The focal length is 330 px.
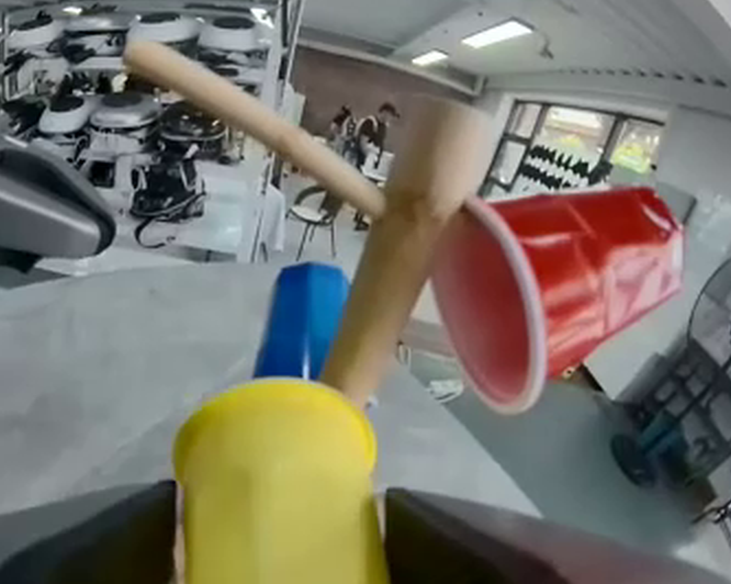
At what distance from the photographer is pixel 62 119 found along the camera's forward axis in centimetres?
103.5

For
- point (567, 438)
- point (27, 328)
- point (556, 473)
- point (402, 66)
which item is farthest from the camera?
point (402, 66)

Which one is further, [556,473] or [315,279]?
[556,473]

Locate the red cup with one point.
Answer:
(558, 295)

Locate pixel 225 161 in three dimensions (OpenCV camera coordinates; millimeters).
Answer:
(-617, -618, 1384)

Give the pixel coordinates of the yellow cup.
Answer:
(277, 536)

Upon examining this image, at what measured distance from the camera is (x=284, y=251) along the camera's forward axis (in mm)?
3320

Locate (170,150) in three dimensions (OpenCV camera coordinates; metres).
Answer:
(-0.807, -0.641, 1.216)

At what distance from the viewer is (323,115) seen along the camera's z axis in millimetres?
5065

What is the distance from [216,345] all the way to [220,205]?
1.740m

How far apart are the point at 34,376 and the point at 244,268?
0.445 meters

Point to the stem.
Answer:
[394, 246]

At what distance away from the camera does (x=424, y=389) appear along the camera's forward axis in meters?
0.528

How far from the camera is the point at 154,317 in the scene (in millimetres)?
445

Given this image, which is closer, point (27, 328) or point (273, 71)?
point (27, 328)

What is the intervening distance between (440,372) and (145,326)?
169.0 centimetres

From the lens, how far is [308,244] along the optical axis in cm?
356.9

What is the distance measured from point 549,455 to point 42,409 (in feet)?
6.778

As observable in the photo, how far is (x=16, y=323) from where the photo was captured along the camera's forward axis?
320 millimetres

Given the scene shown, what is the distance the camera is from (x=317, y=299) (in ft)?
0.553
